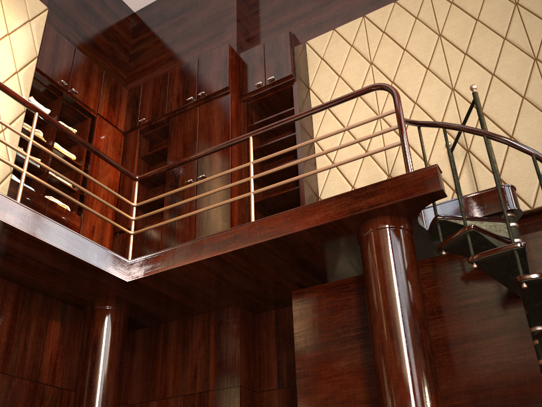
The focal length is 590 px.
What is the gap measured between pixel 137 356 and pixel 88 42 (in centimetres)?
343

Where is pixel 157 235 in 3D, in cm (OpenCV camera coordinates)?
(-97, 27, 498)

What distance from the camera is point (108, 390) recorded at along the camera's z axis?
3.97 metres

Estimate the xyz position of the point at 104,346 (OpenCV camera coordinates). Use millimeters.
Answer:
(-1170, 1006, 4094)

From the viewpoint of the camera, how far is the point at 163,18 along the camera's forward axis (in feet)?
22.4

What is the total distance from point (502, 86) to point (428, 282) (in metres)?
1.83

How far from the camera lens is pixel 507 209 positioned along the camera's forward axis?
3.34 meters

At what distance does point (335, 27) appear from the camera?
566 centimetres

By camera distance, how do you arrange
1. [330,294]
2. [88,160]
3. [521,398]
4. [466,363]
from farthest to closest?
[88,160]
[330,294]
[466,363]
[521,398]

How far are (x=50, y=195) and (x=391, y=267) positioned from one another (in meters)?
3.28

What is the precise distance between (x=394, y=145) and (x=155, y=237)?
2.38m

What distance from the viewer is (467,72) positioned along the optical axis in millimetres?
4635

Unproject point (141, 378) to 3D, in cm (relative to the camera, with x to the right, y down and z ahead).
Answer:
(-103, 139, 464)

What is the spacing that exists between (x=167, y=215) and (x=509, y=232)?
116 inches

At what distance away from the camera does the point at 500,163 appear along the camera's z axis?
4167 mm

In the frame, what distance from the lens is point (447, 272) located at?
3425mm

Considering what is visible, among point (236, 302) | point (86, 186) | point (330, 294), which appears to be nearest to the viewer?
point (330, 294)

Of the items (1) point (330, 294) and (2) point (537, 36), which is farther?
(2) point (537, 36)

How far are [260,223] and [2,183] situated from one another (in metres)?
2.01

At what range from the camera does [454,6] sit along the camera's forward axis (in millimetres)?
4989

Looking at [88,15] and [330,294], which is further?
[88,15]

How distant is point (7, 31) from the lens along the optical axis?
15.6 feet

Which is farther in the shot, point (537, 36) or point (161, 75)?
point (161, 75)
